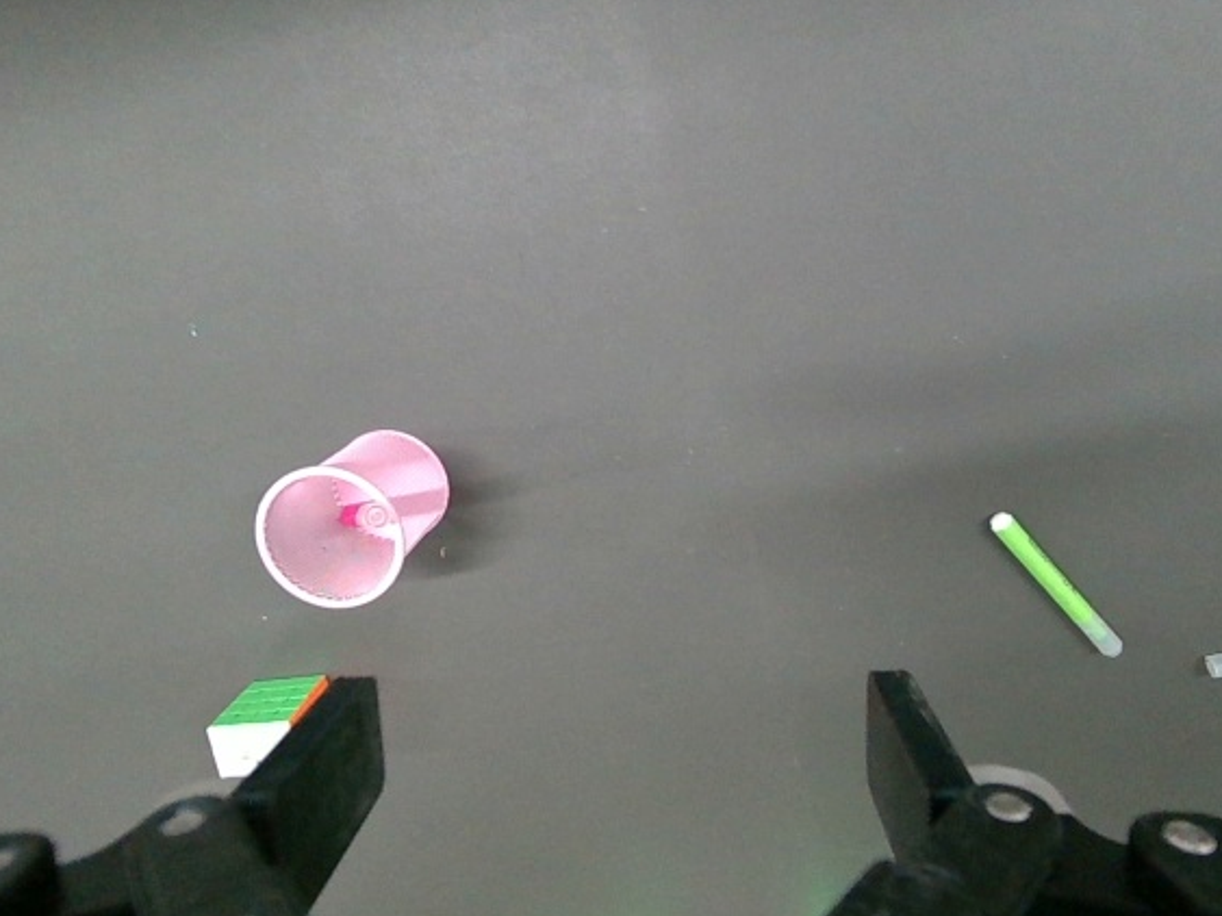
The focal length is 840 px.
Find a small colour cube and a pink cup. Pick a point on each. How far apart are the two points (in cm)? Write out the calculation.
Small colour cube: at (261, 717), depth: about 58.6 cm
Pink cup: at (337, 526), depth: about 57.8 cm
Gap in the image plane: about 14.8 cm
Depth gap = 58.6 - 57.8 = 0.8 cm
Straight-line distance = sqrt(gap in the image plane^2 + depth gap^2) = sqrt(14.8^2 + 0.8^2) = 14.8 cm
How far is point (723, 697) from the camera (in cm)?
61.9
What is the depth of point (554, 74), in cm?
52.2
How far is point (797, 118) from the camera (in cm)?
52.0
